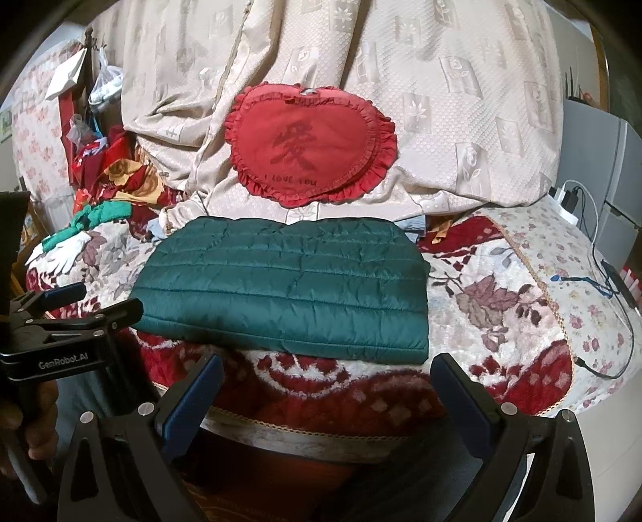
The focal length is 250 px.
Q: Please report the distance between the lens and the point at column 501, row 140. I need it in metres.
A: 0.507 metres
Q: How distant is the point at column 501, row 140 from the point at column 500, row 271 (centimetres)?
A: 46.6 centimetres
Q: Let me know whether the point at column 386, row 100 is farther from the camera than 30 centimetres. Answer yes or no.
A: yes
